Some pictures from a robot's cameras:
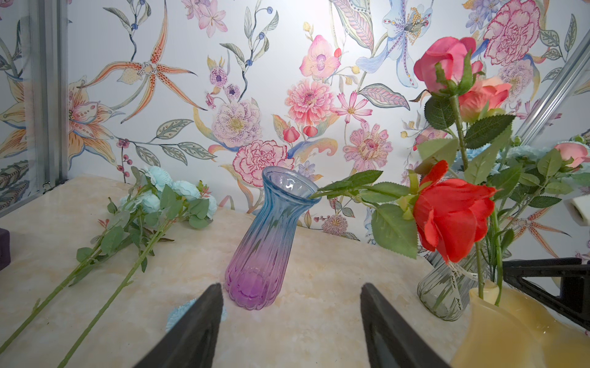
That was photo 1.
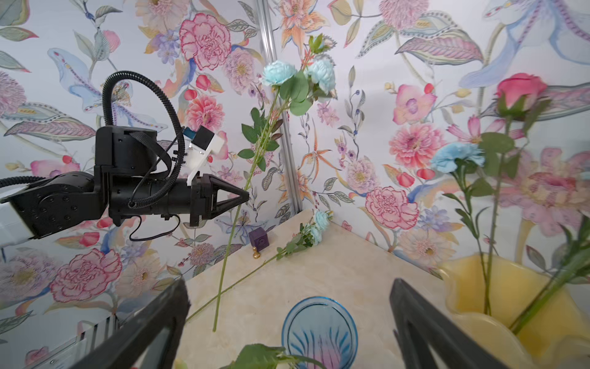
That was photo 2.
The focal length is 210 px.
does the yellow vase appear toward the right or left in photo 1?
Right.
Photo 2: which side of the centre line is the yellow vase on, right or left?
Right.
